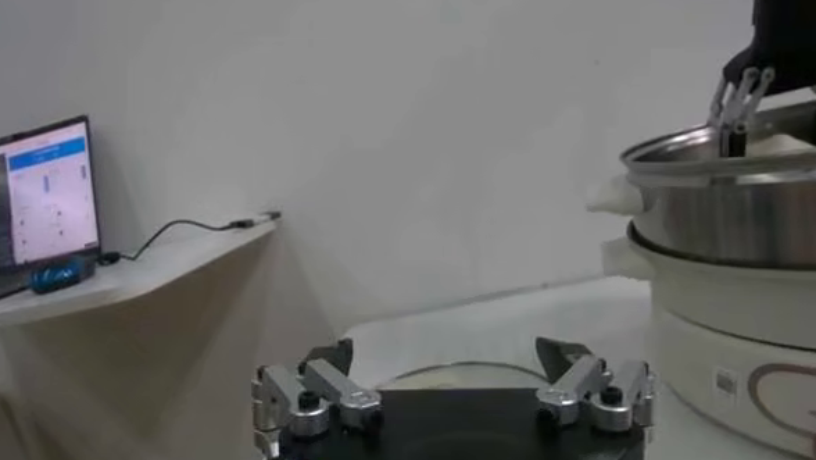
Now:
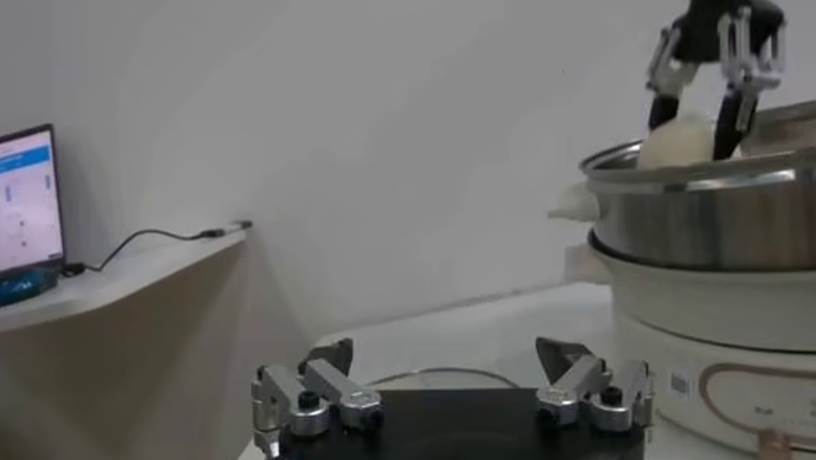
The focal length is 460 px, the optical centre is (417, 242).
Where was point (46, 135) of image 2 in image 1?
[81, 126]
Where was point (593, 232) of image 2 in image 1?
[633, 227]
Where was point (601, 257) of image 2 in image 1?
[643, 252]
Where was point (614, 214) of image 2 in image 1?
[658, 208]
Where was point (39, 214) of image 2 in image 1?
[75, 204]
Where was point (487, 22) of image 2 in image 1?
[520, 10]
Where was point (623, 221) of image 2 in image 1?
[667, 215]
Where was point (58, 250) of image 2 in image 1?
[94, 240]
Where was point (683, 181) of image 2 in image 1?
[733, 174]
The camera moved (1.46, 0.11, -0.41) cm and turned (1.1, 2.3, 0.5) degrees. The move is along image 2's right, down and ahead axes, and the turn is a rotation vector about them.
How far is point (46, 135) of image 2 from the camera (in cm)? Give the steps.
Same point in image 1: (81, 126)
Lens distortion: small
Corrected for the turn = (81, 126) rotated by (-1.1, -2.3, -0.5) degrees = (52, 135)
Shift in x = 52 - 46 = 6 px, too small to triangulate
Depth ≈ 75.3 cm
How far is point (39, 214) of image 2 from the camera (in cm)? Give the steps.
Same point in image 1: (75, 204)
Lens distortion: small
Corrected for the turn = (75, 204) rotated by (-1.1, -2.3, -0.5) degrees = (46, 215)
Shift in x = 46 - 39 = 7 px, too small to triangulate
Depth ≈ 74.4 cm
